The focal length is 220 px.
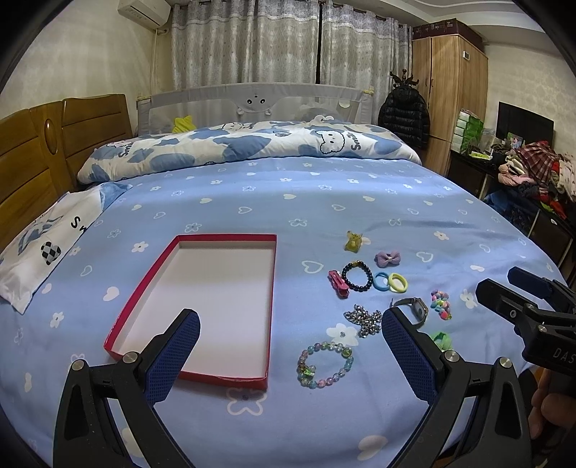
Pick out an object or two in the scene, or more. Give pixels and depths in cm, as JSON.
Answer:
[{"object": "red tray", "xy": [153, 277], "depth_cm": 32.4}]

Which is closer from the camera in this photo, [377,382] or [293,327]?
[377,382]

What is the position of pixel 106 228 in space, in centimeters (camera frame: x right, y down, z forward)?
(-54.2, -5.3, 48.0)

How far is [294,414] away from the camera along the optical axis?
0.176m

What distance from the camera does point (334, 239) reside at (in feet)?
1.501

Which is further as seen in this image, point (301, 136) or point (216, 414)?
point (301, 136)

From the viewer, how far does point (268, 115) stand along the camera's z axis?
1.469 metres

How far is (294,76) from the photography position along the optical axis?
179.7 cm

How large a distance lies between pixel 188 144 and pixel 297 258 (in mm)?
903

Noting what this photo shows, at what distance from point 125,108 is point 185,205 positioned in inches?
56.68

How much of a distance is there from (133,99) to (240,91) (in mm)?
972

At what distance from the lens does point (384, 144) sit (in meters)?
1.151

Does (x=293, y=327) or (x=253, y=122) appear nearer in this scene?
(x=293, y=327)

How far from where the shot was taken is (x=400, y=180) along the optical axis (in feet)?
2.784

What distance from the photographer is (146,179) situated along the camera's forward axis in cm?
79.8

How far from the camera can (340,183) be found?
75.1 centimetres

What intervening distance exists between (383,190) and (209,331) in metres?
0.713

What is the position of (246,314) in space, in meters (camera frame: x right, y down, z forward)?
(-0.061, 0.093, 0.290)
